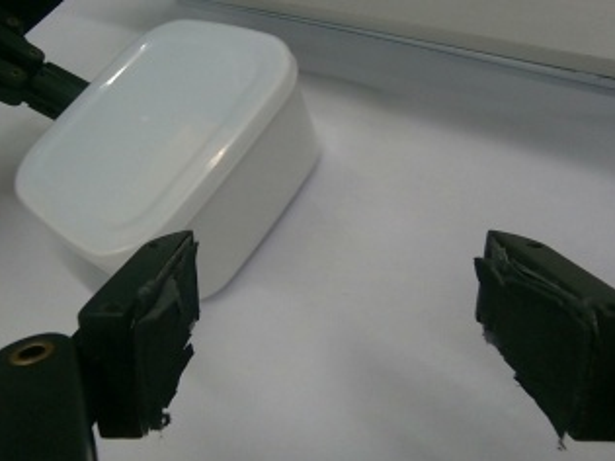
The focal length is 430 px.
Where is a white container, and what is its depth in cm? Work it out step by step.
Position in the image: (180, 149)
Endpoints: (89, 259), (282, 44)
Size in pixels = √((282 - 89)² + (259 - 44)²) = 289 px
Physical size ≈ 11.9 cm
Distance from the camera = focal length × physical size / size in pixels = 430 × 11.9 / 289 = 17.7 cm
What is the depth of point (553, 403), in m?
0.077
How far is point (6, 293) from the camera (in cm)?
25.8
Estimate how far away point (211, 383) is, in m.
0.188
